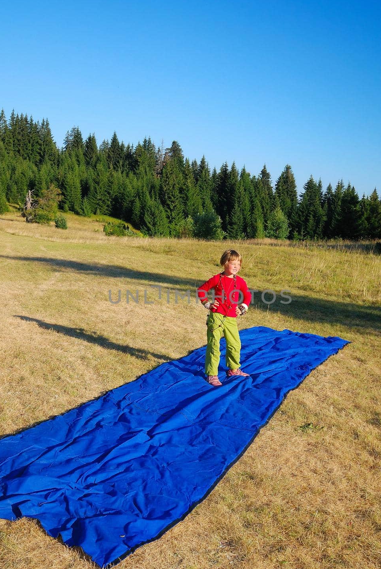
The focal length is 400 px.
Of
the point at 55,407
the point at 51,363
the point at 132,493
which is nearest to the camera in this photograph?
the point at 132,493

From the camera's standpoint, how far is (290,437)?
391 centimetres

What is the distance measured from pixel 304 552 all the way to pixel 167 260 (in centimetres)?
1546

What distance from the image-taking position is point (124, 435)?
3.88m

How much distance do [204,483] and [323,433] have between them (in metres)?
1.51

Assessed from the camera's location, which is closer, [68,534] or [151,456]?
[68,534]

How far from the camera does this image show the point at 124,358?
237 inches

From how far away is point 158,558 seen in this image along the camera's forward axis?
2414 millimetres

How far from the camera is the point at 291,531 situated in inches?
105

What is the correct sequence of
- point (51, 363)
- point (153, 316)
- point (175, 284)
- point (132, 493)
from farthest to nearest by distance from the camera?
point (175, 284) > point (153, 316) > point (51, 363) > point (132, 493)

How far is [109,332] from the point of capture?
288 inches

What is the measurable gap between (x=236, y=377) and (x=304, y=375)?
3.15 feet

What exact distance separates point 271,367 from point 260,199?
65317mm

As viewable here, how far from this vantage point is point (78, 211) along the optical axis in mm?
63796

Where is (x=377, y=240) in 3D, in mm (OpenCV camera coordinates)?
(10260, -2400, 21976)

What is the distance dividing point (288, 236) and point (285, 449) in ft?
209

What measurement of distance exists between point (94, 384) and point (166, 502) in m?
2.46

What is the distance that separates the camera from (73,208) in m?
64.6

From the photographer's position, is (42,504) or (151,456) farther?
(151,456)

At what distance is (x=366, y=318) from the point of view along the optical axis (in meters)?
9.36

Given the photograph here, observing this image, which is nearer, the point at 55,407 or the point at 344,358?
the point at 55,407

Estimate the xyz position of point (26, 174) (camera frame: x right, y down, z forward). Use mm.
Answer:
(-25898, -17389, 64427)

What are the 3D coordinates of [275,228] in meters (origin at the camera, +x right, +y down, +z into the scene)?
(12.85, -8.43, 61.02)
